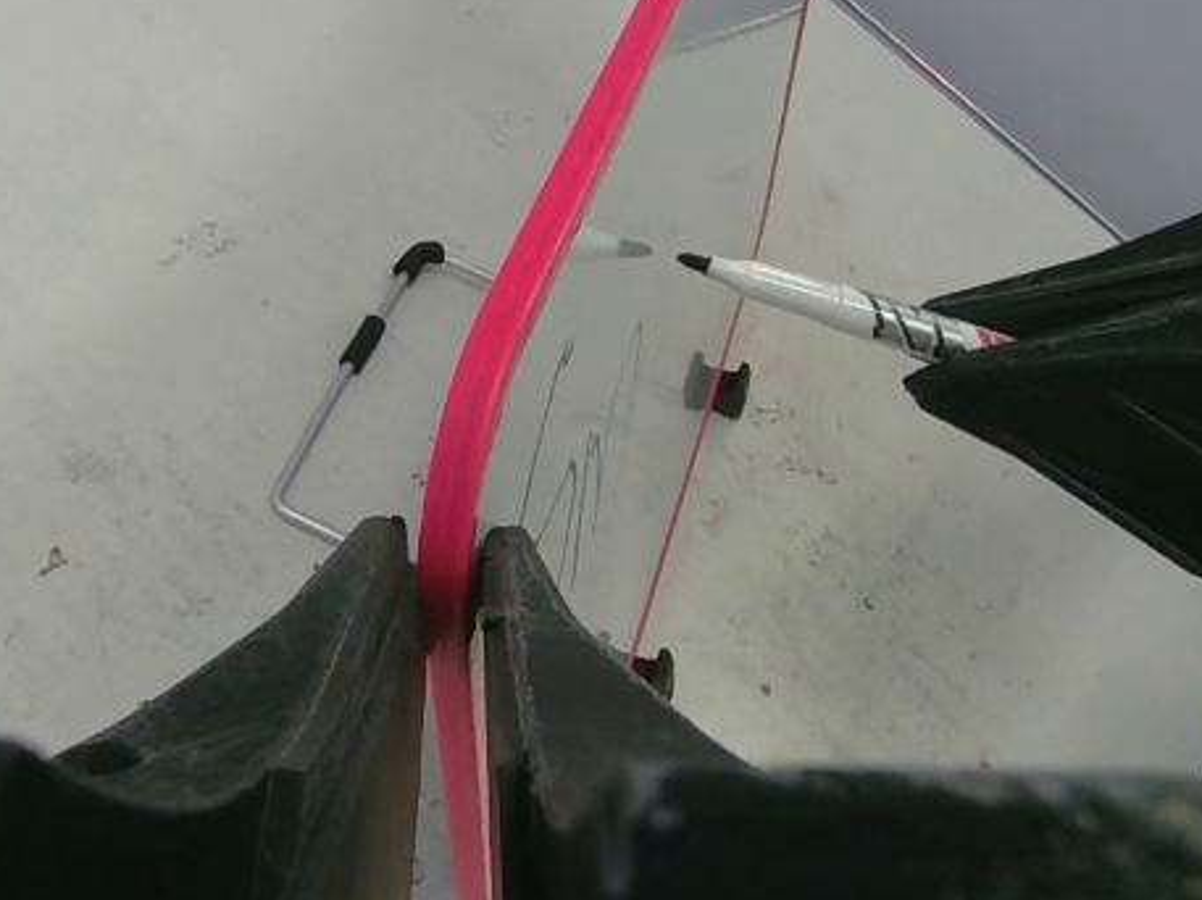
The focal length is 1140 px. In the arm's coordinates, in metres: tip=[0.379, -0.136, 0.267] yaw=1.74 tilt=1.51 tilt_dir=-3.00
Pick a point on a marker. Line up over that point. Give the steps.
Marker: pixel (842, 309)
Where the gripper would land: (446, 546)
Offset right in the picture: about 0.092 m
Offset up in the picture: about 0.085 m
Picture right, in the arm's axes = (cos(yaw), sin(yaw)) = (cos(1.74), sin(1.74)) = (-0.168, 0.986)
Picture up, in the arm's axes = (-sin(yaw), cos(yaw)) = (-0.986, -0.168)
Move = offset right * picture right + offset up * picture up = 0.092 * (-0.168, 0.986) + 0.085 * (-0.986, -0.168) = (-0.099, 0.076) m
Goal = tip + move = (0.379, -0.136) + (-0.099, 0.076) = (0.280, -0.060) m
Distance to move = sqrt((-0.099)^2 + 0.076^2) = 0.125 m
Lined up before the move (within 0.02 m)? 0.125 >= 0.02, so no
